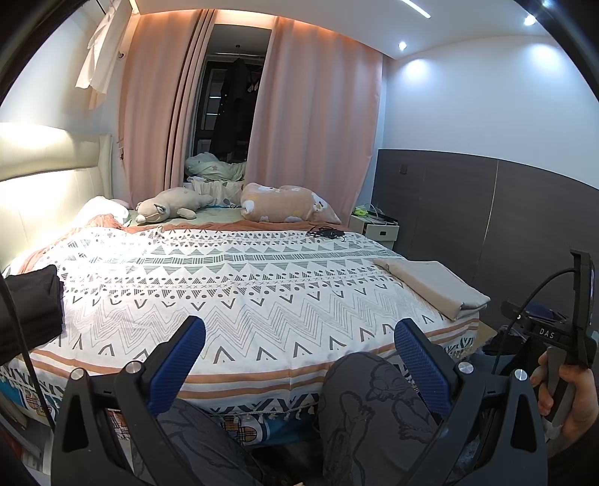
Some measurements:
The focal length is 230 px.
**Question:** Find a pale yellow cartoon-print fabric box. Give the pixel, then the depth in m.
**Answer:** no pale yellow cartoon-print fabric box in this image

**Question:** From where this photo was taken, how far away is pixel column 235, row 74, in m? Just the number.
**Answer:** 1.70

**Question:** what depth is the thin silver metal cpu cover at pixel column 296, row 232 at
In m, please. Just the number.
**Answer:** no thin silver metal cpu cover visible

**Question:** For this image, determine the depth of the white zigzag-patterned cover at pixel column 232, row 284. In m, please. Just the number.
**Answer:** 0.66

